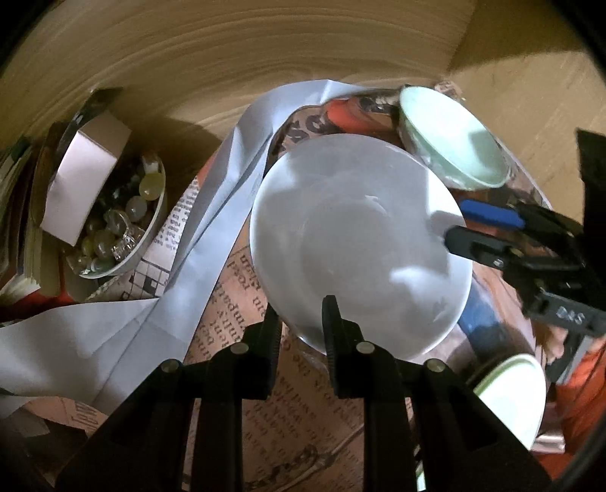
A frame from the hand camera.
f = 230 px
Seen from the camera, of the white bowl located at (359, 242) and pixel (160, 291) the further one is the white bowl located at (359, 242).
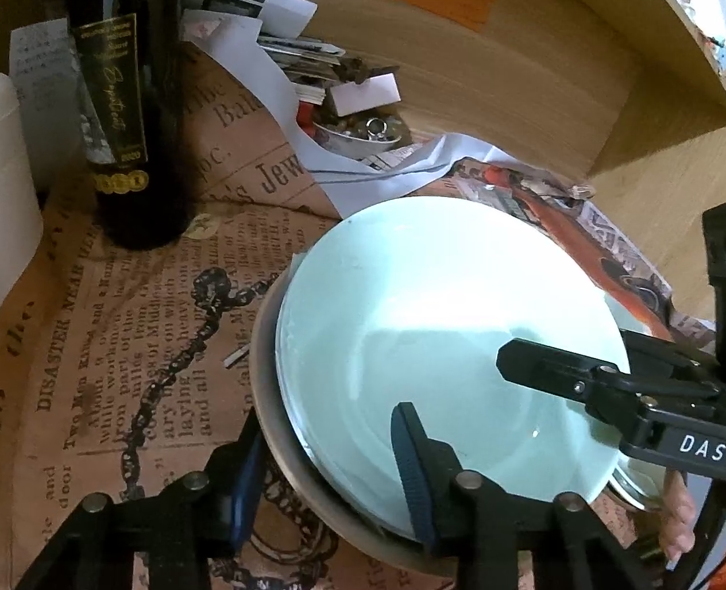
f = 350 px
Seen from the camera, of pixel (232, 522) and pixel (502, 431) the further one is pixel (502, 431).
